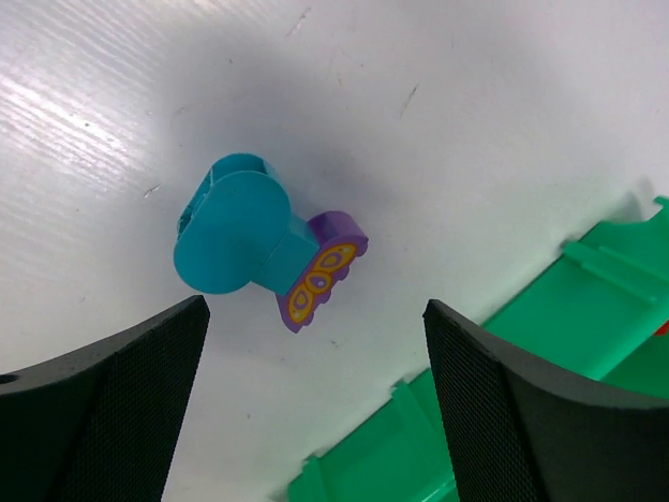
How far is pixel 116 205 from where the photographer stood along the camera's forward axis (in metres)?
0.199

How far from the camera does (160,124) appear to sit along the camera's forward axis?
7.41 inches

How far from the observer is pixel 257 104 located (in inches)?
7.68

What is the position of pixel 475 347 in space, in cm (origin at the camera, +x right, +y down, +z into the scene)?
(3.4, 2.3, 10.1)

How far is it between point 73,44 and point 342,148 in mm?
123

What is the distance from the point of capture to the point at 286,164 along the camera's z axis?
0.211m

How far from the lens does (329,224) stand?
0.213 m

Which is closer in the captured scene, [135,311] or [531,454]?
[531,454]

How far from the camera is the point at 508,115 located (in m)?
0.231

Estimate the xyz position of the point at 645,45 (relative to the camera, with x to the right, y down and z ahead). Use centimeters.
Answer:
(17.4, -11.5, 23.4)

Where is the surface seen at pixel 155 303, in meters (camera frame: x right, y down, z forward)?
(-0.097, 0.028, 0.226)

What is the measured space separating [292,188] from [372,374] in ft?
0.489

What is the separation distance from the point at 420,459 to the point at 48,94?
27.3 cm

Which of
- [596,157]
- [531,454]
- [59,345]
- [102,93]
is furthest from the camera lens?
[596,157]

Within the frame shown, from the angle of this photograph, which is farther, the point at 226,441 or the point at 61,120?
the point at 226,441

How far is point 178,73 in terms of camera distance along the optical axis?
18.1cm

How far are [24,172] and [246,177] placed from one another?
0.100m

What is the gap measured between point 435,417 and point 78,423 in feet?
0.786

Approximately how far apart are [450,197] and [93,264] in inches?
7.71

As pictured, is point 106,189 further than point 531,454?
Yes

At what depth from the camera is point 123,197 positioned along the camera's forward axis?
0.649 ft

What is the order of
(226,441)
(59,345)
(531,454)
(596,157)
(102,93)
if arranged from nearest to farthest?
(531,454)
(102,93)
(59,345)
(596,157)
(226,441)

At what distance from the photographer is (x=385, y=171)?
227 mm
